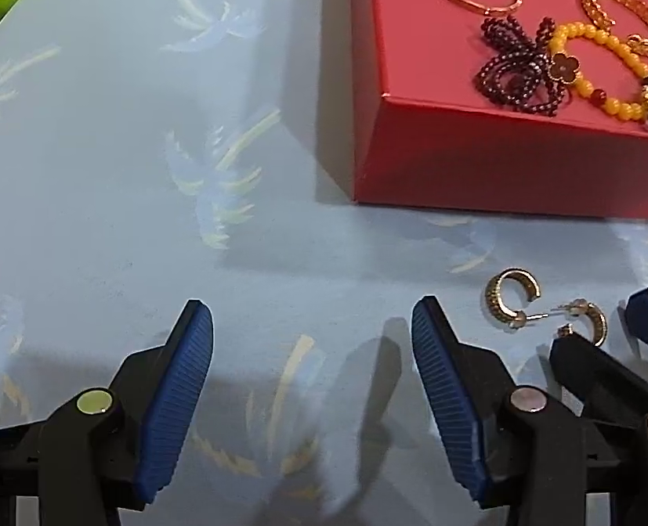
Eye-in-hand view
Question: Kindly provide the distance between the spot at pixel (59, 437) and the spot at pixel (142, 445). (Unit: centimeters)
Answer: 1.4 centimeters

Question: Identify whichever of the spot at pixel (222, 59) and the spot at pixel (104, 231) lies farther from the camera.
Answer: The spot at pixel (222, 59)

Question: Estimate depth: the spot at pixel (59, 437). (Unit: centimeters)
Answer: 6.9 centimeters

Question: What's the depth of the spot at pixel (450, 235) in this frame? (Unit: centimeters)
Answer: 15.1 centimeters

Question: For this image, is the spot at pixel (273, 425) less than 31 centimeters away from the camera? True or false?
Answer: True

Question: At what distance from the camera does the spot at pixel (211, 408) appear? (Unit: centimeters)
Answer: 12.3 centimeters

Question: depth of the spot at pixel (142, 445)
(Unit: centimeters)
Answer: 7.4 centimeters

